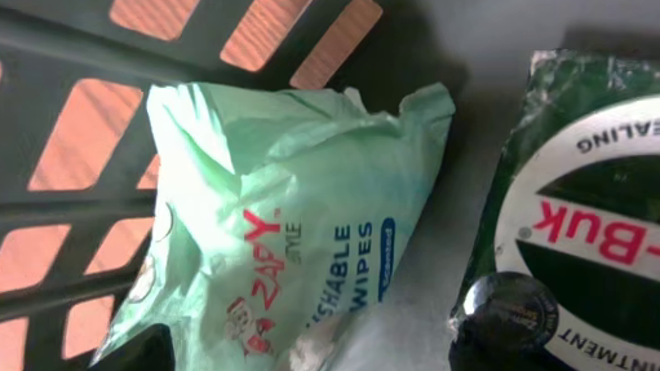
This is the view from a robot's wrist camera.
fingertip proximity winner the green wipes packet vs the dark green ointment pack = the green wipes packet
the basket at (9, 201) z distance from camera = 75 mm
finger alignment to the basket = 53 mm to the left; 39 mm up
